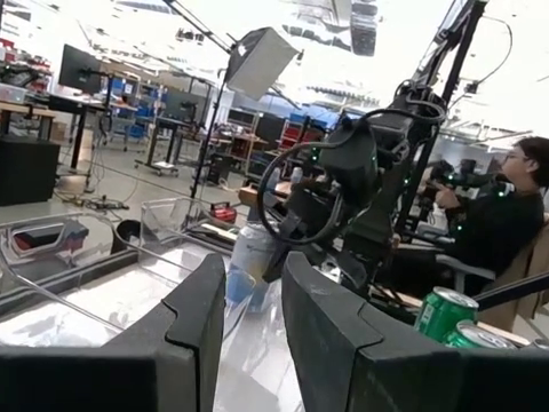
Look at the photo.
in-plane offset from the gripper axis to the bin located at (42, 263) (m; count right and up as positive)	(-0.24, -0.17)
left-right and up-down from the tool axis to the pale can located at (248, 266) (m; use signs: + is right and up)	(0.03, -0.19)
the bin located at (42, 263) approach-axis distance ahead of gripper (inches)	12
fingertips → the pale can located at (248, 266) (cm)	41
